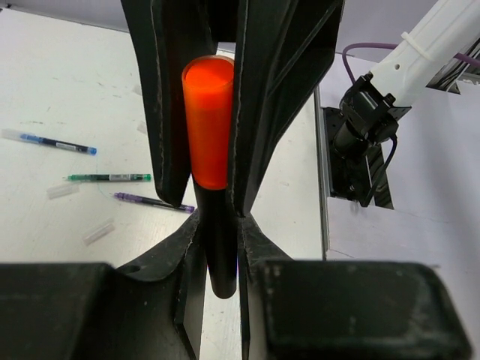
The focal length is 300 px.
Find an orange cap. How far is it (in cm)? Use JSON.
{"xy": [207, 78], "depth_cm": 7.7}
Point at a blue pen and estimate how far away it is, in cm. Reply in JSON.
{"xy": [10, 134], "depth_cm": 44.8}
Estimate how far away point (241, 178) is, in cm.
8.4
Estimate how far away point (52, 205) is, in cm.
40.1
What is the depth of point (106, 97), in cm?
51.8
